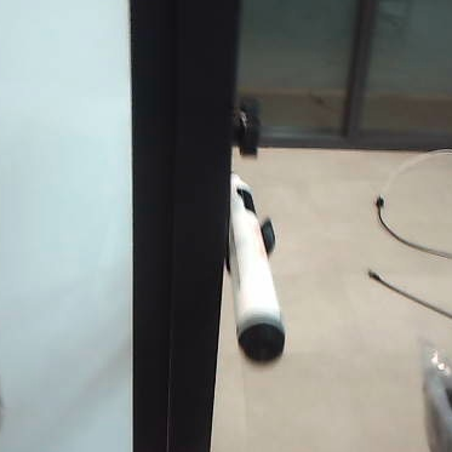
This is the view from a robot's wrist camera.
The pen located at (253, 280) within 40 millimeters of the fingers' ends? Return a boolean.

False

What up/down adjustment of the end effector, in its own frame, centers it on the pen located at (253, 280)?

54 millimeters down

